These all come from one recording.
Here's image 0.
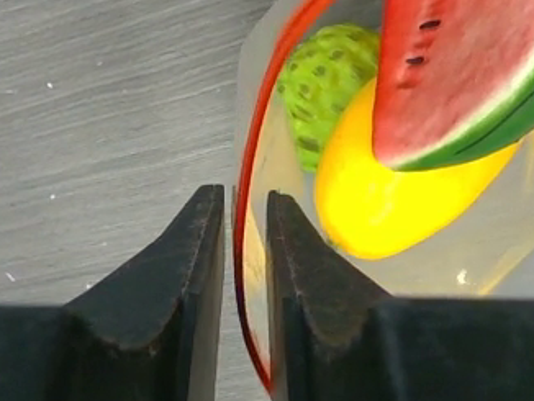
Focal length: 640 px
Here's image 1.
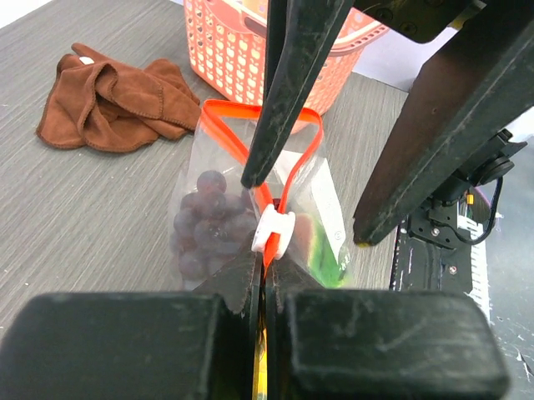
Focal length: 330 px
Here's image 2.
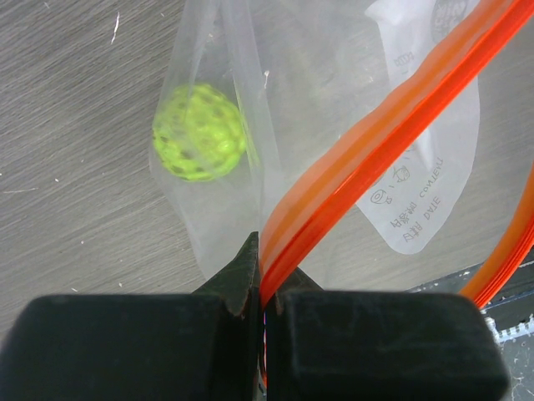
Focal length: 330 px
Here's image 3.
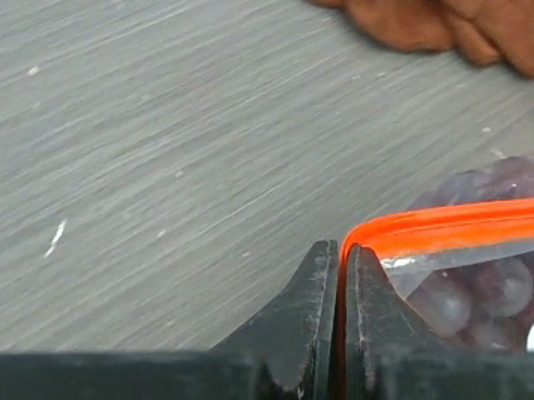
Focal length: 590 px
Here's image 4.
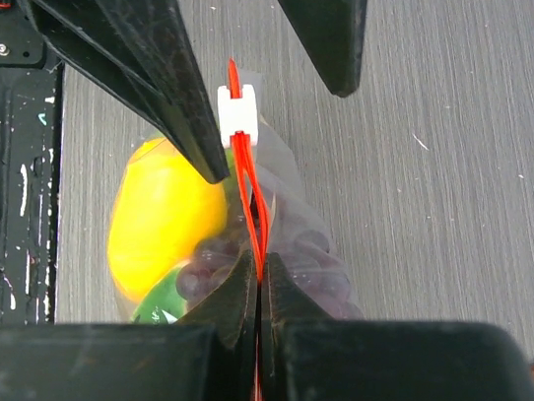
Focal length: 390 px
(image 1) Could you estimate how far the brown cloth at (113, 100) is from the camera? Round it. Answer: 42cm
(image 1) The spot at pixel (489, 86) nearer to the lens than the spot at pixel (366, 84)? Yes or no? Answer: Yes
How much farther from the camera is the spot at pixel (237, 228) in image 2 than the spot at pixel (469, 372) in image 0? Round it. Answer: 32cm
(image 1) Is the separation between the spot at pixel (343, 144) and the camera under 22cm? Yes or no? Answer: No
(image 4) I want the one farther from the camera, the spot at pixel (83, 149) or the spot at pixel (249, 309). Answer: The spot at pixel (83, 149)
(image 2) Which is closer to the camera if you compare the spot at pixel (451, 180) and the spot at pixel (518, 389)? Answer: The spot at pixel (451, 180)
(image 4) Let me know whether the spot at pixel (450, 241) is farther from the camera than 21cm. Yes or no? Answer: Yes
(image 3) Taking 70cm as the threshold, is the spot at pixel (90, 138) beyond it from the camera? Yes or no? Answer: No
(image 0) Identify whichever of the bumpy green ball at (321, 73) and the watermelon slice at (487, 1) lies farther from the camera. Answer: The bumpy green ball
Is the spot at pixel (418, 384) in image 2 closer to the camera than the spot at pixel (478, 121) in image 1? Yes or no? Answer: Yes
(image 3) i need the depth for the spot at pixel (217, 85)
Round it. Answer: 43cm
